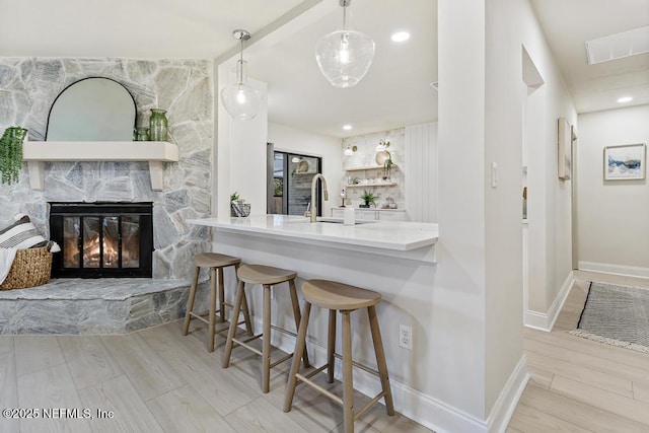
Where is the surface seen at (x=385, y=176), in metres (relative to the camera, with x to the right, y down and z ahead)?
(1.19, -0.77, 6.25)

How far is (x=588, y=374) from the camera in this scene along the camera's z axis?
2102mm

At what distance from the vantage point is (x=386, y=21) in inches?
94.0

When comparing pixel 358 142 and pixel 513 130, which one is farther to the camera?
pixel 358 142

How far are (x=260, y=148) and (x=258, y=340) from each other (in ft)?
6.28

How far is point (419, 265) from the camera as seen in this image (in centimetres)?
160

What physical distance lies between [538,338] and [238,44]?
354 centimetres

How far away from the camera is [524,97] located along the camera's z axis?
9.10 ft

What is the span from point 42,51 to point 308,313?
3.41 m

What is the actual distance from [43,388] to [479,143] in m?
2.73

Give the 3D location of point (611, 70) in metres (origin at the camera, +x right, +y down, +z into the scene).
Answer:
(3.02, -1.54, 3.39)

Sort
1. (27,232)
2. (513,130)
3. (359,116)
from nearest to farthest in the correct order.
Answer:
(513,130) < (27,232) < (359,116)

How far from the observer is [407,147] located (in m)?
5.86

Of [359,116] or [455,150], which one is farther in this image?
[359,116]

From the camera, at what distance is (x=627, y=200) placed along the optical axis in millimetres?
4770

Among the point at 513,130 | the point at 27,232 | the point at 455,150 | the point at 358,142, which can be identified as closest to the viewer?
the point at 455,150

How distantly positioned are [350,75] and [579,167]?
5137 millimetres

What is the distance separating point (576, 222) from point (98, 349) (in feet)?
20.8

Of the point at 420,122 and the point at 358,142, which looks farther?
the point at 358,142

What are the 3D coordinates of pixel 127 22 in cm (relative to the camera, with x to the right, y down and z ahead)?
(-150, -147, 245)

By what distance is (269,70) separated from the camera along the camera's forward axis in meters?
3.25

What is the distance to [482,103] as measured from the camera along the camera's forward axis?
56.4 inches

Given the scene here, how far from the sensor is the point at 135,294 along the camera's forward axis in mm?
2705
